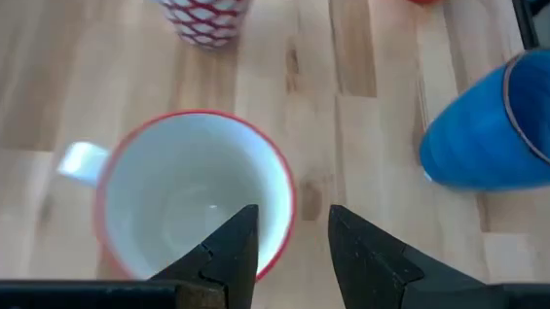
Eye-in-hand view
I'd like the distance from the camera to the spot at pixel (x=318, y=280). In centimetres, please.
~23.6 centimetres.
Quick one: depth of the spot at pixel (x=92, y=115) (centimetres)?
~24.3 centimetres.
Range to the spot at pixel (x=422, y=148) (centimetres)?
~28.1 centimetres.
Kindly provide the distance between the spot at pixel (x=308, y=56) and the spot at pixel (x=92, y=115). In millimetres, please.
~191 millimetres.
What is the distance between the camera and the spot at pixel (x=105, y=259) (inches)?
~8.4 inches.
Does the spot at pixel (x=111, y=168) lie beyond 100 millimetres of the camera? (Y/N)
Y.
